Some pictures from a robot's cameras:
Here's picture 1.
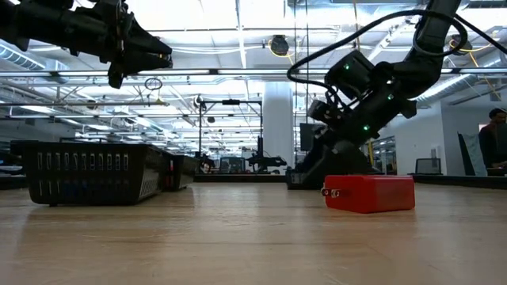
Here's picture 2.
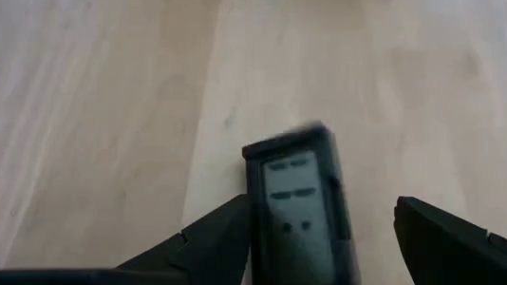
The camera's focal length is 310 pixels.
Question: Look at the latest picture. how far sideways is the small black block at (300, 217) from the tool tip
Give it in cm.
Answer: Left 0.8 centimetres

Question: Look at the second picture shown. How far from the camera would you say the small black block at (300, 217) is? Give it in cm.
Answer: 10.9 centimetres

